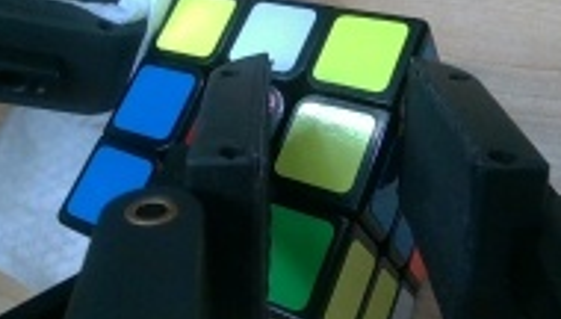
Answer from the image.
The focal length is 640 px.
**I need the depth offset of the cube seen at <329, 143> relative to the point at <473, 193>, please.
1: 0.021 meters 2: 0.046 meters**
1

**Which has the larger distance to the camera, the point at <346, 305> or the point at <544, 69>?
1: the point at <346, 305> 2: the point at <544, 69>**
2

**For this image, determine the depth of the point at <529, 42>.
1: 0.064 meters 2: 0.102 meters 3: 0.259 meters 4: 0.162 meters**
4

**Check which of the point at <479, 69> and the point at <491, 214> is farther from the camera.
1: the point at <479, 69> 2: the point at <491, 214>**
1

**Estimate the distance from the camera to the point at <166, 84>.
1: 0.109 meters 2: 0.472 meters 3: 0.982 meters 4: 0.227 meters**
1

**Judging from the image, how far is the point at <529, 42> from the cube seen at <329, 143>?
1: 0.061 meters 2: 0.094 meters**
2

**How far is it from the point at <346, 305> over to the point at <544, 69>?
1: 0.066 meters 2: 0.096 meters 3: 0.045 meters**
2

